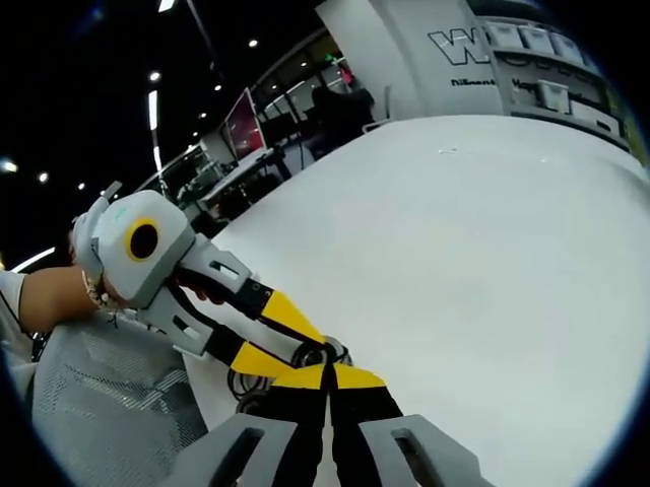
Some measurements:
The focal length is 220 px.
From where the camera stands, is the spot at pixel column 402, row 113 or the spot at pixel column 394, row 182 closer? The spot at pixel column 394, row 182.
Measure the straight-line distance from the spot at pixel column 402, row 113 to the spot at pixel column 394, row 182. Around 2050 mm.
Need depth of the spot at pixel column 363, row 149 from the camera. Around 609 mm.
